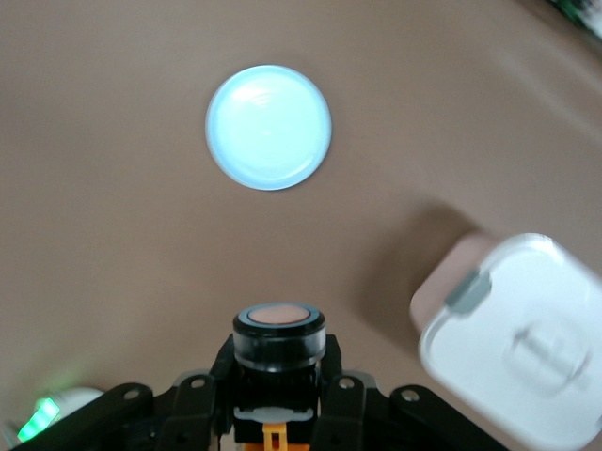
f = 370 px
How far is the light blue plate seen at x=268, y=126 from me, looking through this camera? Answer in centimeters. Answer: Its depth is about 57.1 cm.
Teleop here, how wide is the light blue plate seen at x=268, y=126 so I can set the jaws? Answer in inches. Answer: Probably around 7.5 in.
